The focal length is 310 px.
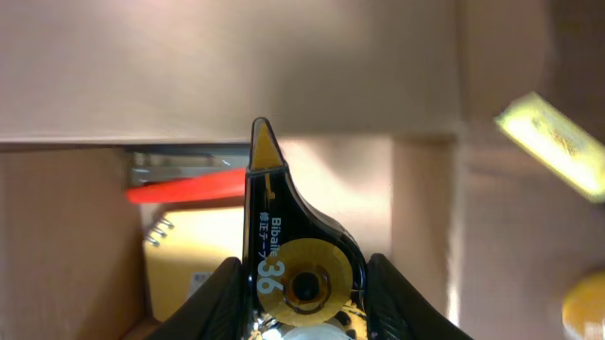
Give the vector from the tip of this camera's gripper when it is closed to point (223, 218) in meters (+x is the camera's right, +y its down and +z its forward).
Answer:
(-0.051, -0.001, 0.111)

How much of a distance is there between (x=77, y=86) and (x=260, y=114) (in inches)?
5.43

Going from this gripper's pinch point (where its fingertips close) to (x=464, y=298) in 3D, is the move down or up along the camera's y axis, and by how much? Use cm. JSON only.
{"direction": "down", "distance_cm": 5.5}

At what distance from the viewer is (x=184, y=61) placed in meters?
0.212

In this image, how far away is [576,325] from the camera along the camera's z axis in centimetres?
19.2

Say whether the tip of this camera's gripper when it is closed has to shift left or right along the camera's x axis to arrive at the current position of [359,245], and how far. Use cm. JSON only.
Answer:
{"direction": "right", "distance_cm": 4.2}

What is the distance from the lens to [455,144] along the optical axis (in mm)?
200

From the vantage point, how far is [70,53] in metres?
0.220

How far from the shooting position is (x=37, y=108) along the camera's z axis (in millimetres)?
227

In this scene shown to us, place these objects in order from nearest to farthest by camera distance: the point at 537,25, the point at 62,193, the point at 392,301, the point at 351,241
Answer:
the point at 392,301
the point at 351,241
the point at 62,193
the point at 537,25

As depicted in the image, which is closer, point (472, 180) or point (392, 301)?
point (392, 301)

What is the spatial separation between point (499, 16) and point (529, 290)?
0.180 metres

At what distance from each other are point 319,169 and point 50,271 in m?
0.162

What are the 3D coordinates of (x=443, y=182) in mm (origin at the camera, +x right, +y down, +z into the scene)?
(96, 9, 203)

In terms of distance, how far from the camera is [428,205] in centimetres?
20.6

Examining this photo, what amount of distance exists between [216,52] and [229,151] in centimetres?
7.1

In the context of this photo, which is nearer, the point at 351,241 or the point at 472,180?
the point at 351,241

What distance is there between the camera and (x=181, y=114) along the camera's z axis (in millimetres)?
216

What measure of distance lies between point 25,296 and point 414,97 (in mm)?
240

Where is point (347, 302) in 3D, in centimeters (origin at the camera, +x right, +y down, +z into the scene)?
(1.3, 3.7, 8.4)

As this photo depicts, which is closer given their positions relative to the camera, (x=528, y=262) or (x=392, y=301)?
(x=392, y=301)

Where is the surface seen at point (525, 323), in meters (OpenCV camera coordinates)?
(0.154, 0.106, 0.207)

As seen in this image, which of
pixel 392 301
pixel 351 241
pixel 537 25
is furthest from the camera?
pixel 537 25

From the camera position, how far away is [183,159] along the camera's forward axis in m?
0.211

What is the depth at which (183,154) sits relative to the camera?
0.685ft

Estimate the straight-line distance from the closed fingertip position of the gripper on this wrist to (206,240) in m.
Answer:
0.130

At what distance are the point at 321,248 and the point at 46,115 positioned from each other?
9.82 inches
